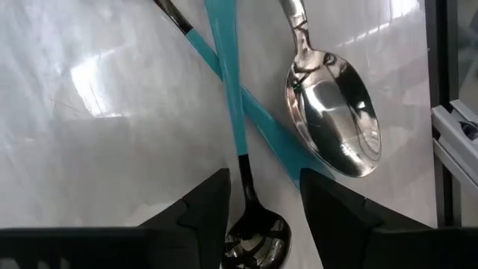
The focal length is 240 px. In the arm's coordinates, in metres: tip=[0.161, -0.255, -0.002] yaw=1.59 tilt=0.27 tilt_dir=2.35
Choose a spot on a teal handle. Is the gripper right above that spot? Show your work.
Teal handle: at (238, 142)
Going straight down, the gripper lands at: (257, 171)
Gap right in the image ≈ -0.011 m
Gap up in the image ≈ 0.016 m
Image right, in the arm's axes = (cos(yaw), sin(yaw)) = (cos(1.59), sin(1.59)) = (-0.019, 1.000)
Image up, in the arm's axes = (-sin(yaw), cos(yaw)) = (-1.000, -0.019)
Move = gap right · image right + gap up · image up = -0.011 · (-0.019, 1.000) + 0.016 · (-1.000, -0.019) = (-0.016, -0.011) m
Target = tip + move = (0.161, -0.255) + (-0.016, -0.011) = (0.145, -0.266) m
Distance to move = √((-0.016)² + (-0.011)²) = 0.019 m
Lined up (within 0.02 m)? 0.019 < 0.02, so yes
